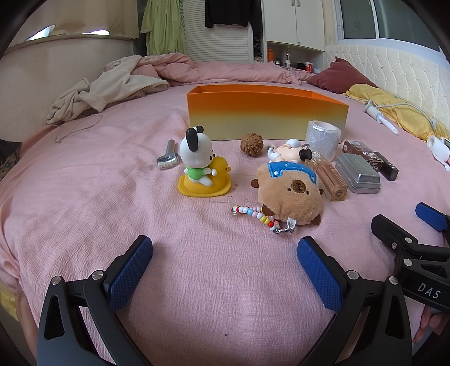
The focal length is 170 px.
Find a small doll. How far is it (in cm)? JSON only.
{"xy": [290, 149], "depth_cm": 15.4}
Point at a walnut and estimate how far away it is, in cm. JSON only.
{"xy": [252, 144], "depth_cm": 18.5}
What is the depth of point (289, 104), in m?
0.191
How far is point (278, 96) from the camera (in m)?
0.185
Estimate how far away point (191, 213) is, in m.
0.130
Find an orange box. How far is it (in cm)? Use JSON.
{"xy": [267, 113], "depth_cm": 20.1}
